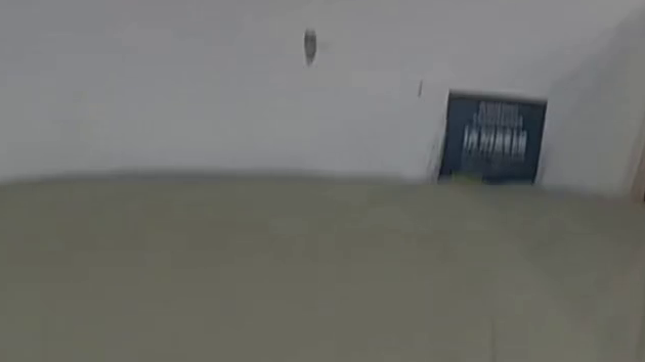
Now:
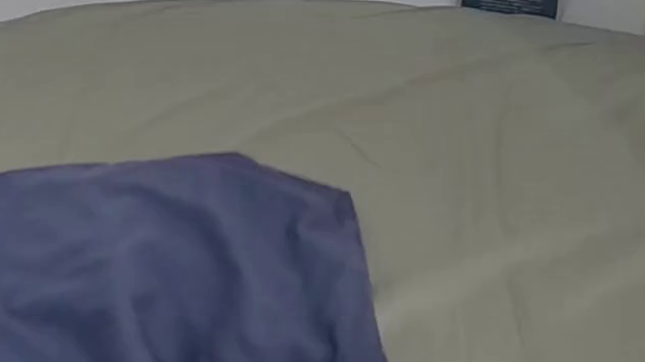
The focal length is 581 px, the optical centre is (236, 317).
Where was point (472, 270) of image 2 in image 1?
out of view
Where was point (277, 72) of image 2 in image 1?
[252, 303]
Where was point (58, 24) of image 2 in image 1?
[21, 201]
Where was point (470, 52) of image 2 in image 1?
[453, 260]
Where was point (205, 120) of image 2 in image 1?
out of view
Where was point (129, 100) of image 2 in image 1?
[94, 342]
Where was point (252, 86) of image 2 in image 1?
[225, 326]
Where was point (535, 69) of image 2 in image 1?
[521, 279]
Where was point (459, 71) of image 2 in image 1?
[442, 293]
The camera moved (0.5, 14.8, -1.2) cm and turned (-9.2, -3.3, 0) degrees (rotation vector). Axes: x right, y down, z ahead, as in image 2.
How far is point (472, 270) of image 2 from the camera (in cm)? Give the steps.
In image 1: out of view, so can't triangulate
Estimated depth ≈ 33.5 cm
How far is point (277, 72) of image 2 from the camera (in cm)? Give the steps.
In image 1: (252, 303)
Lens distortion: too large to triangulate
Estimated depth ≈ 55.8 cm
